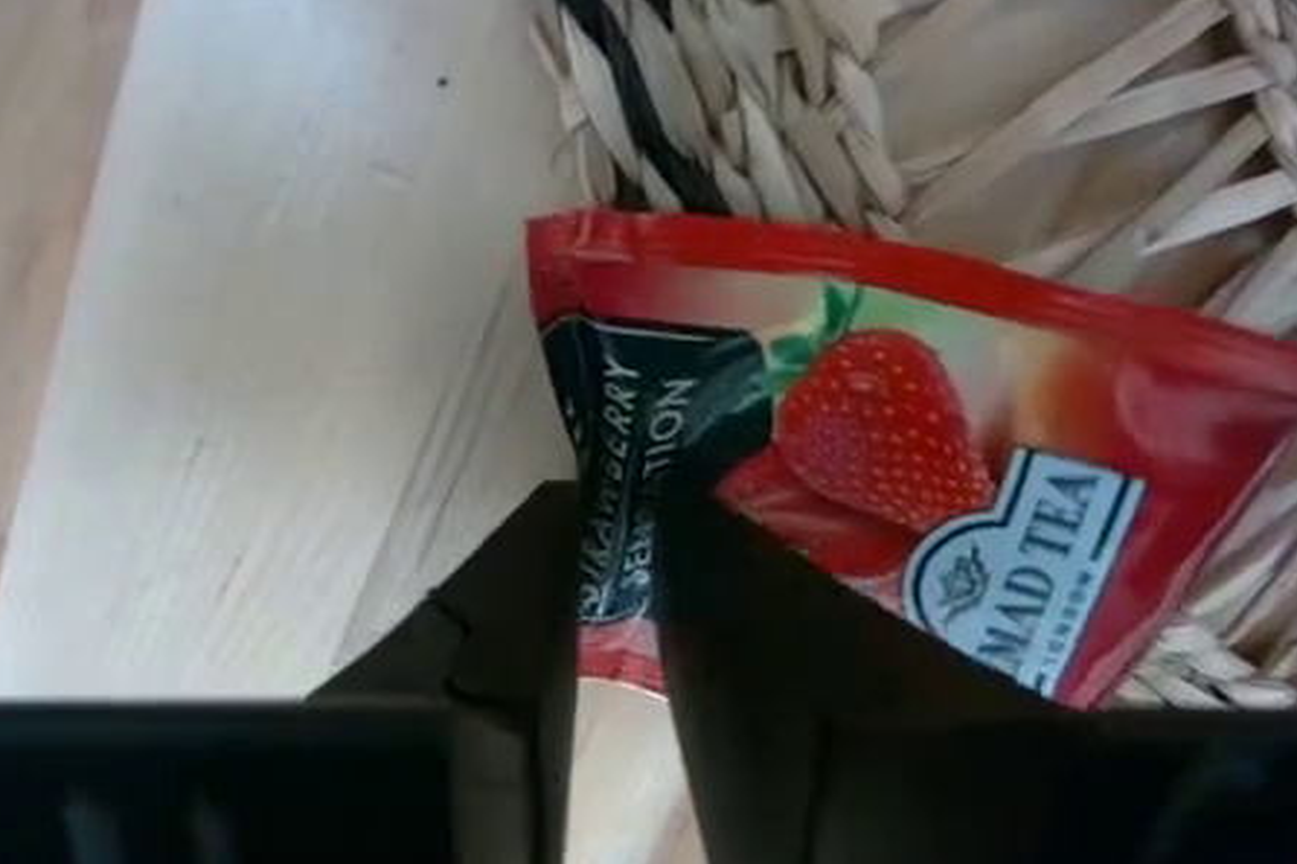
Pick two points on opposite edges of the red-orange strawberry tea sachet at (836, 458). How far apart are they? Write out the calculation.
Actual size ≈ 6.7 cm
Edge pixels: (576, 448), (1256, 476)
Apparent size = √((1256 - 576)² + (476 - 448)²) = 681 px
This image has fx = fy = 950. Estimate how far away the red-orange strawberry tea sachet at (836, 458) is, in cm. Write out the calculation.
Distance from the camera = focal length × actual size / apparent size = 950 × 6.7 / 681 = 9.3 cm
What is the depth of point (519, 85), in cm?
9.5
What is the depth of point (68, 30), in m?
0.093
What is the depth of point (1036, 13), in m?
0.090
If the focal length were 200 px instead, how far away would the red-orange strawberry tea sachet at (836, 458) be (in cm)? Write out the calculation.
Distance from the camera = focal length × actual size / apparent size = 200 × 6.7 / 681 = 2.0 cm
